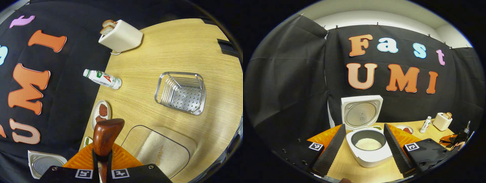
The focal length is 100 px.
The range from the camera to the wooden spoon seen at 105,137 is 8 cm.
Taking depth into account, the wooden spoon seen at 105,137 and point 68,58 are 72 cm apart.
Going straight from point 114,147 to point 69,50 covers 75 cm.
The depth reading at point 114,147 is 10 cm.
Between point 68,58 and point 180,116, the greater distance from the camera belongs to point 68,58.
